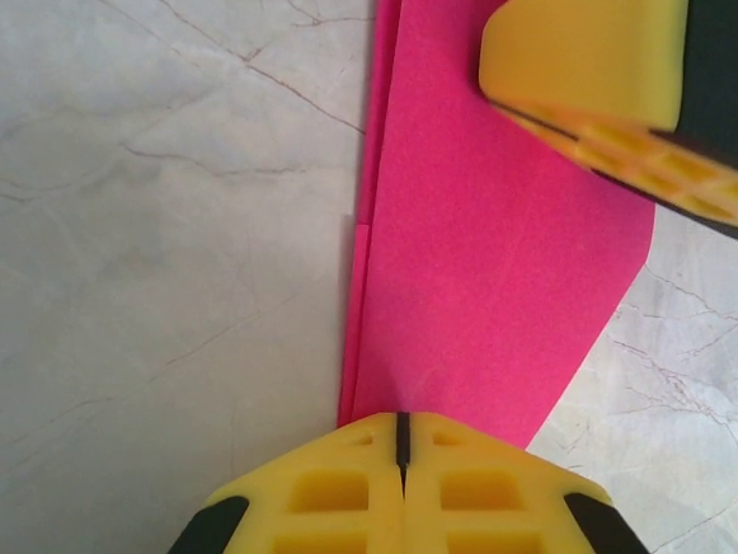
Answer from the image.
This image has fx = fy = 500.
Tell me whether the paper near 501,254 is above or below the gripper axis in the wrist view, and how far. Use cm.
up 2.5
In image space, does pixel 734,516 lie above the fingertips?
no
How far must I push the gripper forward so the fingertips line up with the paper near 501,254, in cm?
2.8
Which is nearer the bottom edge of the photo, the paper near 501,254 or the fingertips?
the fingertips
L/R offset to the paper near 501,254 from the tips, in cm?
right 2.1
